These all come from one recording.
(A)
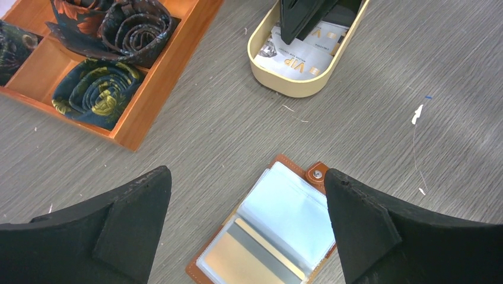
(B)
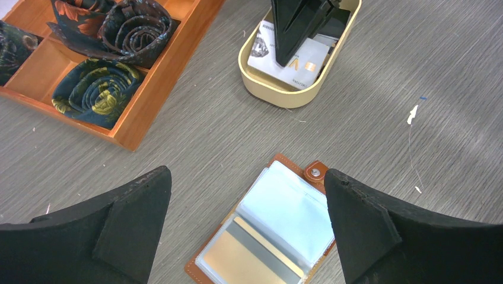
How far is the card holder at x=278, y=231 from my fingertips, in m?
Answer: 0.132
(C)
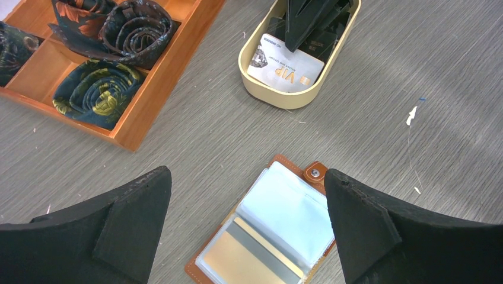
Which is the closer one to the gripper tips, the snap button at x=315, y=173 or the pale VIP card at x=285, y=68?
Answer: snap button
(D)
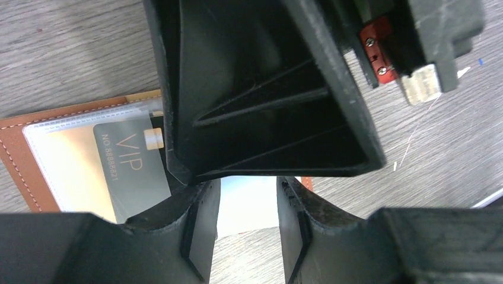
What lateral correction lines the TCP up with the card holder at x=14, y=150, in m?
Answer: 0.108 to the left
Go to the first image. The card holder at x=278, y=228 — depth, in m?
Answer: 0.257
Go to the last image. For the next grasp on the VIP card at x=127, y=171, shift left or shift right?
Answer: left
